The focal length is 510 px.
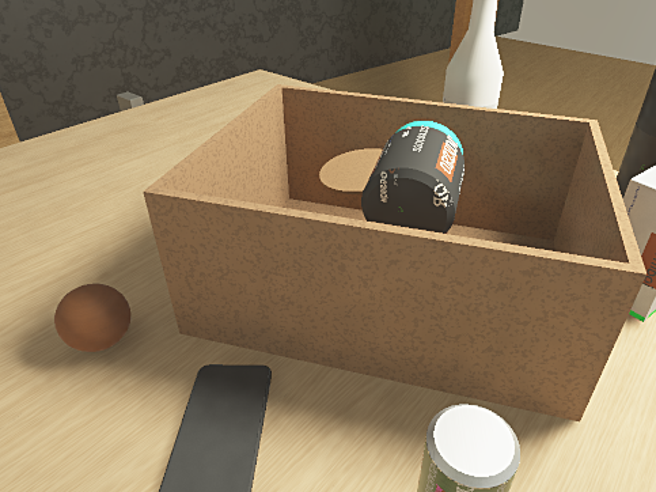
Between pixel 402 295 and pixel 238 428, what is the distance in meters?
0.180

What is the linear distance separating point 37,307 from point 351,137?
1.377 ft

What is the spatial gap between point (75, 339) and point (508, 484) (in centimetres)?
40.0

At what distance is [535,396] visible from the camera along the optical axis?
0.439 m

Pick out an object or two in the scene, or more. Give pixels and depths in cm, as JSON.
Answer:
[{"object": "ball", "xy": [93, 317], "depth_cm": 48.6}, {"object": "can", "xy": [461, 489], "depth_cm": 26.8}, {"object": "jar", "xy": [416, 180], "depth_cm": 41.8}]

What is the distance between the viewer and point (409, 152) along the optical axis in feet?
1.442

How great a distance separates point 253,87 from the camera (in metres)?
1.182

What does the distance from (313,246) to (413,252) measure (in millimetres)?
84

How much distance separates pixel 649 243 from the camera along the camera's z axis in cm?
50.3

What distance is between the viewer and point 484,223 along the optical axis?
2.244ft

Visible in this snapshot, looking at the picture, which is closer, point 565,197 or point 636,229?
point 636,229

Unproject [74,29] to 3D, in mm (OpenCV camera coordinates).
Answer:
(-1201, -1030, 2498)

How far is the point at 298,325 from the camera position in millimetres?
480

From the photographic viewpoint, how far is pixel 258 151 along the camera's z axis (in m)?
0.631

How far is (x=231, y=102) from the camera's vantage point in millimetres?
1102

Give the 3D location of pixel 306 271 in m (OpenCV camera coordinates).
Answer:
(-0.018, 0.022, 0.438)
